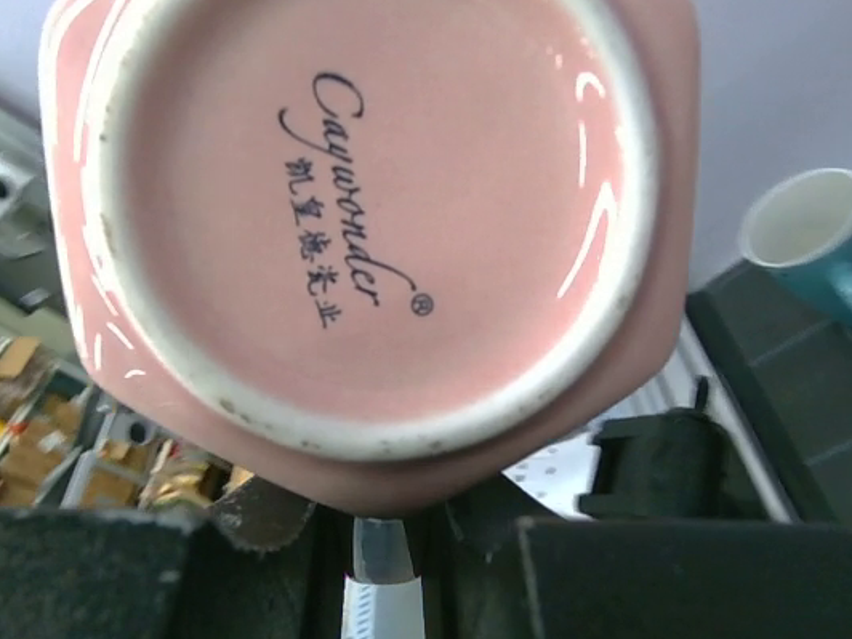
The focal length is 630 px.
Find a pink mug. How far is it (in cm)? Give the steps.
Pixel: (373, 191)
Edge pixels: (58, 233), (689, 233)
Size in pixels = 689 - 58 = 631 px
Real size ≈ 7.7 cm
Depth = focal length * real size / size in pixels = 630 * 7.7 / 631 = 7.7 cm
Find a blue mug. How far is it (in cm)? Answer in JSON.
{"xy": [815, 231], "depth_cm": 43.4}
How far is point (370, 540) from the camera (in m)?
0.107
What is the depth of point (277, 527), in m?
0.075
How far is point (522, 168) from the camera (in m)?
0.075
